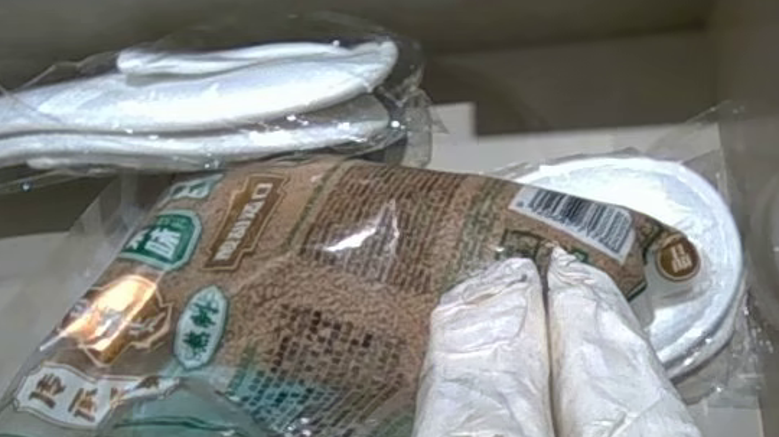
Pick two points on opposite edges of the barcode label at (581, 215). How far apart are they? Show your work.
Actual size ≈ 4.9 cm
Edges: (522, 187), (631, 240)
Apparent size = √((631 - 522)² + (240 - 187)²) = 121 px
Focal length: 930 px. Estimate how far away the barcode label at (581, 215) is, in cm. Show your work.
Depth = focal length × actual size / apparent size = 930 × 4.9 / 121 = 37.7 cm
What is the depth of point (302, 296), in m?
0.371
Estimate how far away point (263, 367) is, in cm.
36.6
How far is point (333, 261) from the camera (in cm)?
37.2
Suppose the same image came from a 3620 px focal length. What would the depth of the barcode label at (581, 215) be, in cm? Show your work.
Depth = focal length × actual size / apparent size = 3620 × 4.9 / 121 = 146.6 cm
